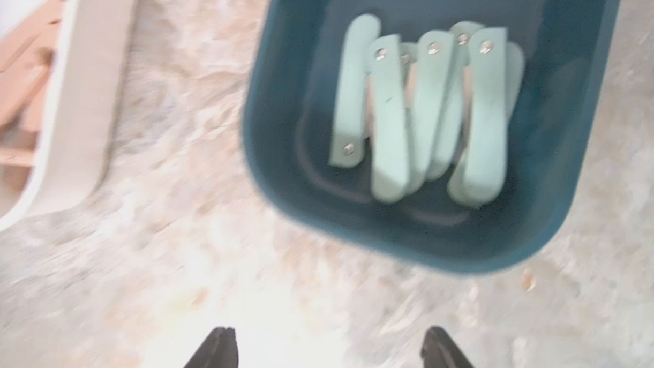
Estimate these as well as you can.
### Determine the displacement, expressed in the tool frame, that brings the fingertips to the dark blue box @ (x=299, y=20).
left by 20 mm, up by 44 mm, forward by 181 mm

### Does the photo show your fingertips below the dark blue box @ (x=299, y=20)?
yes

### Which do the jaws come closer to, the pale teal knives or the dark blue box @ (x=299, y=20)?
the pale teal knives

